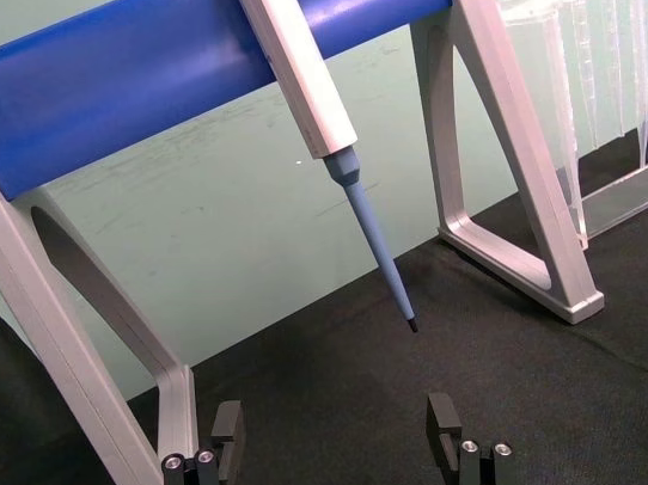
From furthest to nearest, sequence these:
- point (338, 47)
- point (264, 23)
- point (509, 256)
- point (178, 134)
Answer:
point (178, 134) > point (509, 256) > point (338, 47) > point (264, 23)

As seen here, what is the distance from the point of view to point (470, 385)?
287 millimetres

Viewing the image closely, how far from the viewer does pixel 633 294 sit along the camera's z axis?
304 mm

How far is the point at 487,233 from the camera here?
395 mm

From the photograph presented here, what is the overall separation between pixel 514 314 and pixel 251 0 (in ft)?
0.840

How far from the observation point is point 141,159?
60.1 cm

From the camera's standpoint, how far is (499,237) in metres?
0.423

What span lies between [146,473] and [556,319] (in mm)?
260

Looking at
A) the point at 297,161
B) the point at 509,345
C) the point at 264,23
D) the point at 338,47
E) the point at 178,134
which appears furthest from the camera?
the point at 297,161

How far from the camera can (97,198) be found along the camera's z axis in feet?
1.952

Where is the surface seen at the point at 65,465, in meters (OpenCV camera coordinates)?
(-0.195, 0.168, 0.353)

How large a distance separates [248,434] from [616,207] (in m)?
0.326

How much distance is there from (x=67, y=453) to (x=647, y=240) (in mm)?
463

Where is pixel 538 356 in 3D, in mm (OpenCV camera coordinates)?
(130, 69, 287)

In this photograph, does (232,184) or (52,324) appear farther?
(232,184)

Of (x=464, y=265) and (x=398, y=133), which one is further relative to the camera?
(x=398, y=133)

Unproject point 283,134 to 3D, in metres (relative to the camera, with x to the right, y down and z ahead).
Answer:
(-0.056, -0.153, 0.659)

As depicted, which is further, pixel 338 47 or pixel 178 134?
pixel 178 134

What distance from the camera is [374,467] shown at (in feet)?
0.857

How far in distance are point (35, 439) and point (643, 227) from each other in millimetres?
634

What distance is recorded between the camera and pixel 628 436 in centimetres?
23.0

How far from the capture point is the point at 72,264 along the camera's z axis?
0.963 ft

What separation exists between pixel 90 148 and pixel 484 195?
720 mm
